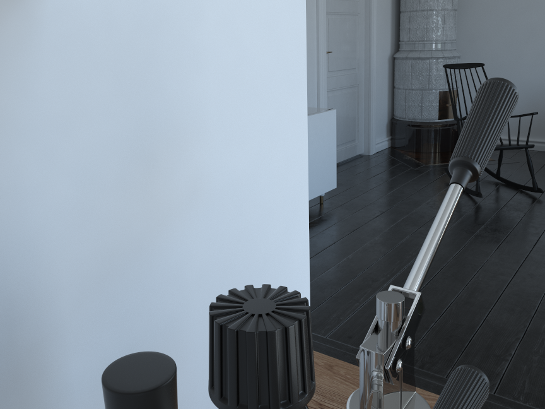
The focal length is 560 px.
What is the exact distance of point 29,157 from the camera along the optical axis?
380 mm

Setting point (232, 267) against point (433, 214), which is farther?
point (433, 214)

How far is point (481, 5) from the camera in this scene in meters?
5.89

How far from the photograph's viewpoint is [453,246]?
3.43 m

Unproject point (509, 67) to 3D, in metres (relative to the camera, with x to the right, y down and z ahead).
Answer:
(2.57, -1.47, 5.90)

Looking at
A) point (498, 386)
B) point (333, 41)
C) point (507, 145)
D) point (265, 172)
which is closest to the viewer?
point (265, 172)

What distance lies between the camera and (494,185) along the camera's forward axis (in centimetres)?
469

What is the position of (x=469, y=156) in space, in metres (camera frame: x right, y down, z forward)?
(0.12, -0.03, 0.32)

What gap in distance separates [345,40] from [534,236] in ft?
8.86

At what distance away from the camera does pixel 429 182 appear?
483cm

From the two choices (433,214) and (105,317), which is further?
(433,214)

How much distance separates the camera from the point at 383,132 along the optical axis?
6.22 m

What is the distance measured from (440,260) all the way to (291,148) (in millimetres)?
2770

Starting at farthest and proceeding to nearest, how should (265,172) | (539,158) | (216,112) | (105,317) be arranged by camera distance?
(539,158) → (265,172) → (216,112) → (105,317)

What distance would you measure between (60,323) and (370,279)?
269 centimetres

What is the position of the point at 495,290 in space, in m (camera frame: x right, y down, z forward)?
(1.12, 0.43, 2.86)

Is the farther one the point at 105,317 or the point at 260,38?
the point at 260,38

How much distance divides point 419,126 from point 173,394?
19.8 ft

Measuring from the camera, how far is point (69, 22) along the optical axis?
385 millimetres

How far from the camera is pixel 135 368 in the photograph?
0.70 ft

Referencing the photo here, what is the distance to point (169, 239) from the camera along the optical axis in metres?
0.50

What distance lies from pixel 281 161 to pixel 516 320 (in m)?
2.29

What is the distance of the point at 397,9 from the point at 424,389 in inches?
196
